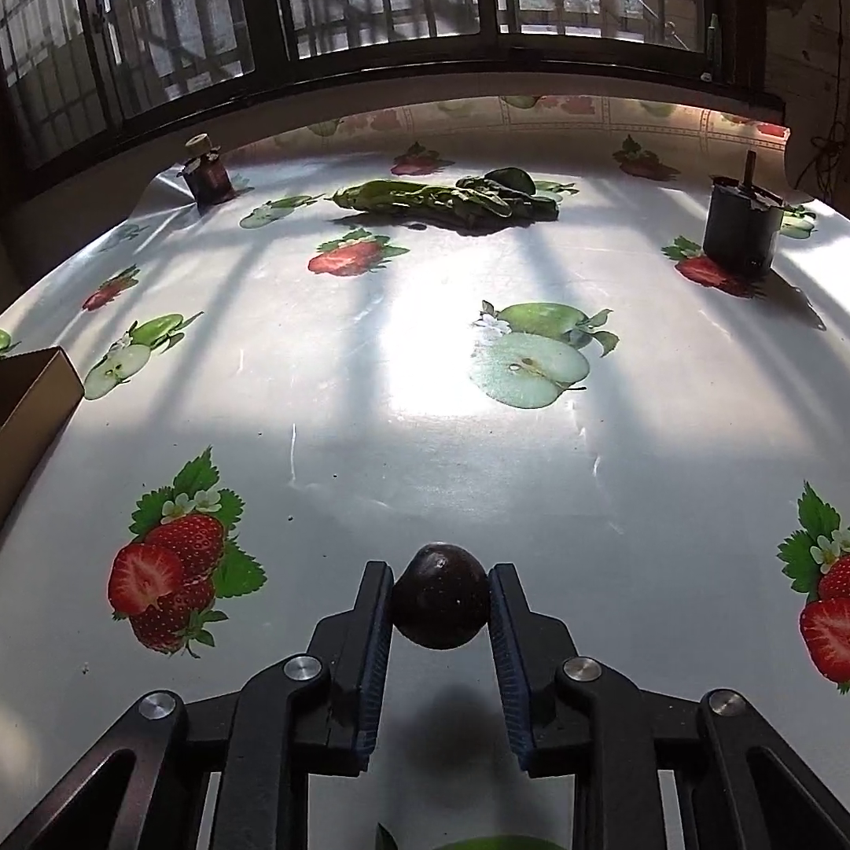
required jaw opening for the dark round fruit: 2 cm.
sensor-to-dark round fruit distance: 11 cm.
